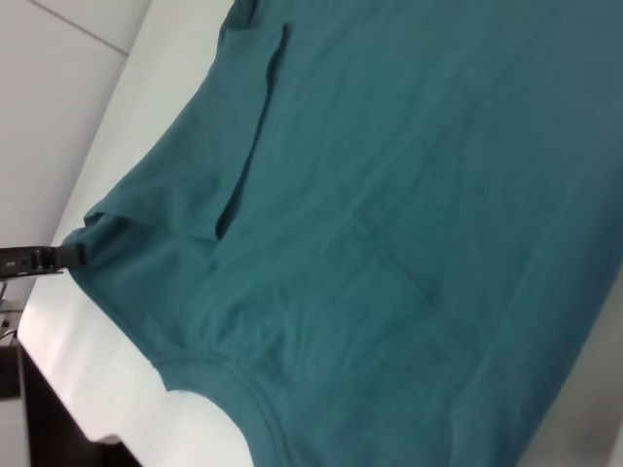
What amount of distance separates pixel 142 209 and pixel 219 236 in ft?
0.316

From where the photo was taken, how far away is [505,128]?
271mm

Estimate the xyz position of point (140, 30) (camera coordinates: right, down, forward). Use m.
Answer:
(-0.262, -0.305, 0.884)

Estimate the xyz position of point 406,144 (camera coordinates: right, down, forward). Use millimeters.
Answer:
(48, -49, 318)

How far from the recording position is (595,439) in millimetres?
196

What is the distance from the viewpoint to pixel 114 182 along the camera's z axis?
2.387 ft

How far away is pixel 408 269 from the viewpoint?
0.284m

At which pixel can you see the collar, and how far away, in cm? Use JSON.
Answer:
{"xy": [243, 389], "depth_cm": 34.1}

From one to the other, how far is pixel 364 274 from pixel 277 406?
0.085 metres

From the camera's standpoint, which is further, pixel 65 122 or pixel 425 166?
pixel 65 122

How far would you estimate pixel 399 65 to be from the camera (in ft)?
1.149

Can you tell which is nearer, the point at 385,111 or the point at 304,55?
the point at 385,111

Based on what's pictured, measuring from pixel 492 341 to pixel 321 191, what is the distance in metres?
0.160

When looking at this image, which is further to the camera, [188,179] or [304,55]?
[188,179]

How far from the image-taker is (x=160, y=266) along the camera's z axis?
1.582 ft

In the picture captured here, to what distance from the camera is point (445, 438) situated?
0.771ft

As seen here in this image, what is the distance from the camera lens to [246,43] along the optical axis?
1.739ft

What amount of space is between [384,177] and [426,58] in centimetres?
7.2
